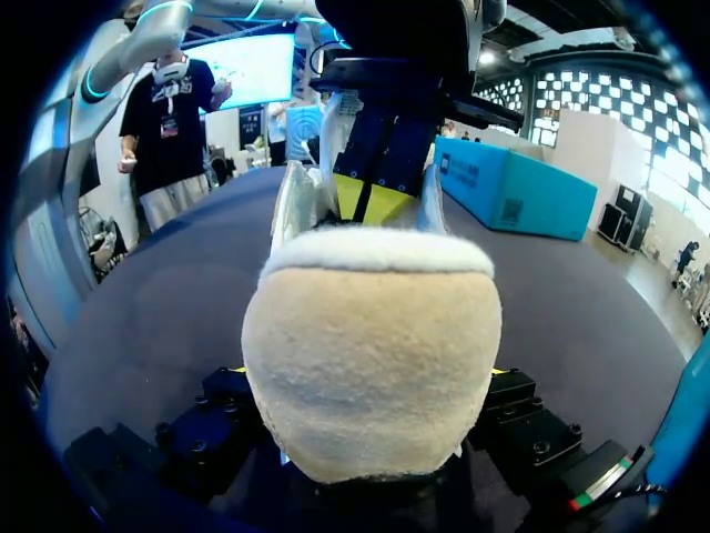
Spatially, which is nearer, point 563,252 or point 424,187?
point 424,187

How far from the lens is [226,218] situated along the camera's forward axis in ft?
1.17

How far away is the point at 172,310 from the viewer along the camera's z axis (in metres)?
0.17

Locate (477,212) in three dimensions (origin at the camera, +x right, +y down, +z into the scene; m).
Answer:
(0.199, -0.112, 0.392)

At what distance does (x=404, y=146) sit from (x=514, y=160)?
0.966 ft

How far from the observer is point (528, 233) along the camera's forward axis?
14.46 inches

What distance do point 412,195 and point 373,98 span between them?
0.212ft

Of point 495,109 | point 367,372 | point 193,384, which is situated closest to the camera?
point 367,372

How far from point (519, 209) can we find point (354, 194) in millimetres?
352

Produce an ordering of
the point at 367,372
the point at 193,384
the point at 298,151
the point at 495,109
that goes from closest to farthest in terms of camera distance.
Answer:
the point at 367,372 → the point at 495,109 → the point at 193,384 → the point at 298,151

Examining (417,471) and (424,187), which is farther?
(424,187)

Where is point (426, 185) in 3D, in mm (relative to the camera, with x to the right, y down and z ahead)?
(30, -47, 117)

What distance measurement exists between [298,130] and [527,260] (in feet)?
9.79

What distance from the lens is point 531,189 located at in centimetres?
31.5

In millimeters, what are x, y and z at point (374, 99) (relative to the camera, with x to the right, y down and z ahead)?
(2, -100, 108)

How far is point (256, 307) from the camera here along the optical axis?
5.4cm

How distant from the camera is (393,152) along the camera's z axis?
0.11 m

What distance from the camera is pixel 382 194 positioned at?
11.8 cm

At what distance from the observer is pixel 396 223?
12.6cm

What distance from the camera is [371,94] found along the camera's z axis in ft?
0.35

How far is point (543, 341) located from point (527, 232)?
0.931 ft

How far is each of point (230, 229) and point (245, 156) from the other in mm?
4347

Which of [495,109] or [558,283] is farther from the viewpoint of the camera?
[558,283]
